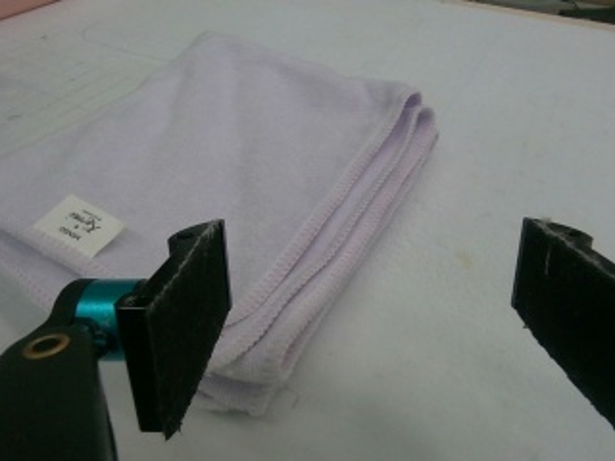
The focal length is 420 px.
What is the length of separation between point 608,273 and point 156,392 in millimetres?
78

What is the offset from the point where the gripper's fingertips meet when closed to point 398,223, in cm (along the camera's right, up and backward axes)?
(3.1, 1.0, -9.5)

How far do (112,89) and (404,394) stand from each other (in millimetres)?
299

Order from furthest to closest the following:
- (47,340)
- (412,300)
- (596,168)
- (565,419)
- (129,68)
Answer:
(129,68) → (596,168) → (412,300) → (565,419) → (47,340)

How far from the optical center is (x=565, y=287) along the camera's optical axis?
7.9 cm

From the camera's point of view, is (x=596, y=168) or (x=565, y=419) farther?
(x=596, y=168)

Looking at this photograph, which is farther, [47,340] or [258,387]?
[258,387]

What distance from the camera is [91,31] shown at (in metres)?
0.401

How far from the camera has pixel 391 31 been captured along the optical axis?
14.42 inches

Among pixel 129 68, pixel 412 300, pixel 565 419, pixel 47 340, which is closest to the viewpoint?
pixel 47 340

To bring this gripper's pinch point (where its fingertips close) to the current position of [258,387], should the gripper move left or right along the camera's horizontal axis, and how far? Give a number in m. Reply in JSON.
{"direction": "left", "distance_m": 0.031}

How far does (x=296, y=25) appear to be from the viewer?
1.265ft

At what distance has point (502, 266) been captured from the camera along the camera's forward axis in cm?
18.5

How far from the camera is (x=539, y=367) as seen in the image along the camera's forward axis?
15.2 cm

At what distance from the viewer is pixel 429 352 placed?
15.9 centimetres

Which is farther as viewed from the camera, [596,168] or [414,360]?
[596,168]

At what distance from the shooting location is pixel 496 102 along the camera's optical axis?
0.278 m

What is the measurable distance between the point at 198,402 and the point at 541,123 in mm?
252

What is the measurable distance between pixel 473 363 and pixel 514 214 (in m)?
0.089

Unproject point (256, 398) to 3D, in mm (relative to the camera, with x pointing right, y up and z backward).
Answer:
(-17, -58, -144)

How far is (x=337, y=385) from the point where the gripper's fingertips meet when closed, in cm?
6.5

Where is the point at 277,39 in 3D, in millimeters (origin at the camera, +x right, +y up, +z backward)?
(-26, 167, -365)

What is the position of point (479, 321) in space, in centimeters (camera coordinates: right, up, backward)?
(7.0, -3.7, -16.6)

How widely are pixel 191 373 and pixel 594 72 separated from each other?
355mm

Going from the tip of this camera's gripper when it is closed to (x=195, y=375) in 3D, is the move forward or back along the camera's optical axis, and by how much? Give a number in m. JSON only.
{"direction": "back", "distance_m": 0.031}

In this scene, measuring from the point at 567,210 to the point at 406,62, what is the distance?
17.8cm

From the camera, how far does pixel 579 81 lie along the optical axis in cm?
29.2
